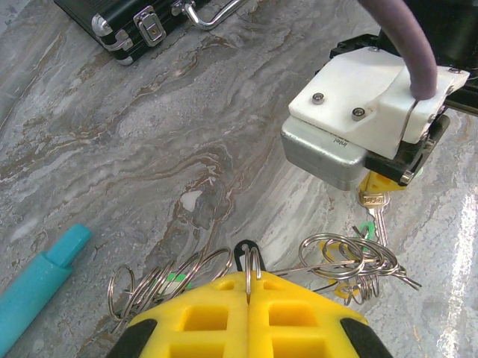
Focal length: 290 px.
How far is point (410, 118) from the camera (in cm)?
9.8
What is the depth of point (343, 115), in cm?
12.4
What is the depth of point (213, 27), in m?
0.355
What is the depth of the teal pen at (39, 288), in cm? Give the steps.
Actual size ≈ 3.1 cm
Opposite edges: (21, 274), (50, 298)
Size in the image = √((50 − 21)² + (298 − 274)²) = 38 px
Distance from the camera = focal length × actual size / size in the image = 290 × 3.1 / 38 = 23.7 cm
